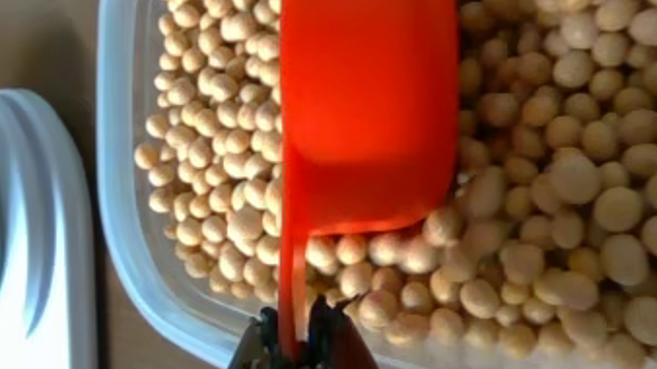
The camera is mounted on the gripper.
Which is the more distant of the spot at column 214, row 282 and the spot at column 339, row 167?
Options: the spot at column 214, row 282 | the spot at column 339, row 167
the spot at column 214, row 282
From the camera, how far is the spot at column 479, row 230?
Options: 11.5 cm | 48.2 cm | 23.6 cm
11.5 cm
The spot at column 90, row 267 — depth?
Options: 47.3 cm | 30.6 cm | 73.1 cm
30.6 cm
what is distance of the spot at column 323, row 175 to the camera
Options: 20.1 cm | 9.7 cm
9.7 cm
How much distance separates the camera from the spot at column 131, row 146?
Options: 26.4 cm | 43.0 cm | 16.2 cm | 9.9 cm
16.2 cm
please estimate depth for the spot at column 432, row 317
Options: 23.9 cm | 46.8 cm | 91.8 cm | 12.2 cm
12.2 cm
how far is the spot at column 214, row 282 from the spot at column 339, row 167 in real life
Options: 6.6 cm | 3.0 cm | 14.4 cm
6.6 cm
